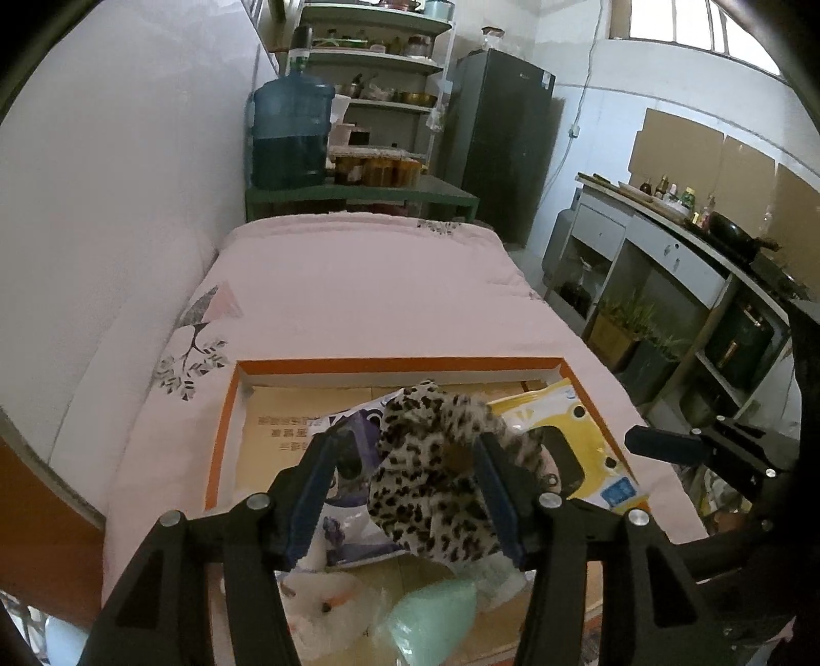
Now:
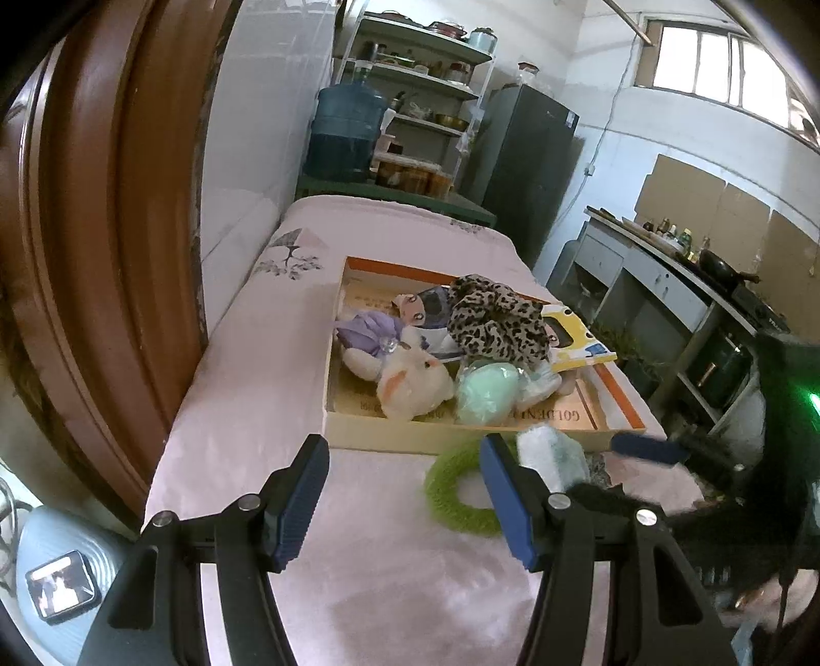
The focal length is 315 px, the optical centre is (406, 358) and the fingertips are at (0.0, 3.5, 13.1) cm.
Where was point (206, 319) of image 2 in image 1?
[79, 493]
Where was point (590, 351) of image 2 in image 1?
[609, 498]
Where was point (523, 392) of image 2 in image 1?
[491, 598]
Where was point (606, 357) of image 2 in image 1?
[631, 502]
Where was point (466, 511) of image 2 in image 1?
out of view
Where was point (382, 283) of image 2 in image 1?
[299, 382]
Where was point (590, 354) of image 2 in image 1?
[610, 503]
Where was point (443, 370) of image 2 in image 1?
[357, 600]
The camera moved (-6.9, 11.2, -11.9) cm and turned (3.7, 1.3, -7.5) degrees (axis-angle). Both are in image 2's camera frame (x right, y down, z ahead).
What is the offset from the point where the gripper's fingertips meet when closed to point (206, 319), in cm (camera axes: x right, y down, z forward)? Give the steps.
Same point in image 1: (79, 493)
Lens distortion: too large to triangulate
Depth ≈ 22.2 cm
Right of the camera ≈ -16.5 cm
Down from the camera ≈ -3.2 cm
Offset = (right, down, depth) − fingertips = (-16.5, -3.2, 22.2) − (0.0, 3.5, 13.1) = (-16.5, -6.7, 9.1) cm
Would the fingertips close on that exact spot? no
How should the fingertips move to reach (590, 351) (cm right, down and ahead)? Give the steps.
Same point in image 1: (609, 498)
Lens distortion: too large to triangulate
Depth ≈ 25.8 cm
Right of the camera ≈ 17.1 cm
Down from the camera ≈ -0.6 cm
Offset = (right, down, depth) − fingertips = (17.1, -0.6, 25.8) − (0.0, 3.5, 13.1) = (17.1, -4.1, 12.7) cm
Would the fingertips close on that exact spot? no
